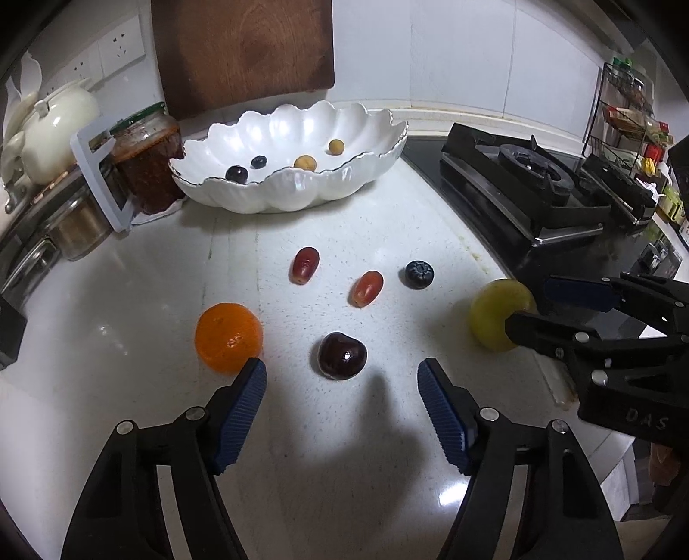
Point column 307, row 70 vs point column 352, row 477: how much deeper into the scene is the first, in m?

Close to 0.174 meters.

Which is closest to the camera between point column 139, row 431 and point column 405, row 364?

Point column 139, row 431 is nearer.

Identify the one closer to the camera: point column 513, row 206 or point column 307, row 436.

Point column 307, row 436, it seems.

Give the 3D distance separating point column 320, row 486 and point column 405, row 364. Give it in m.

0.092 meters or so.

